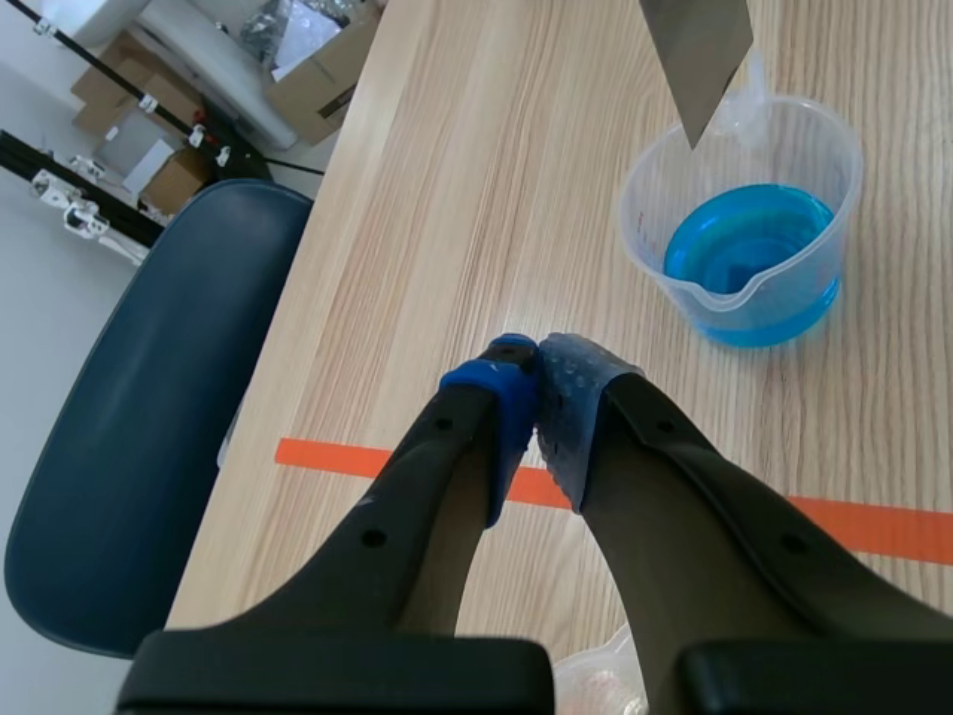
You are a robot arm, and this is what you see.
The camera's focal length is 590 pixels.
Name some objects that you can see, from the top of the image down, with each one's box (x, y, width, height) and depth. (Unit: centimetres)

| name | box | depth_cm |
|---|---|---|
| cardboard box | [265, 18, 112, 126] | 202.5 |
| cardboard box | [71, 33, 132, 104] | 201.9 |
| clear plastic measuring cup | [619, 57, 243, 290] | 28.9 |
| cardboard box | [141, 149, 70, 65] | 192.7 |
| dark blue chair | [4, 180, 307, 477] | 49.7 |
| orange tape strip | [275, 438, 678, 127] | 23.4 |

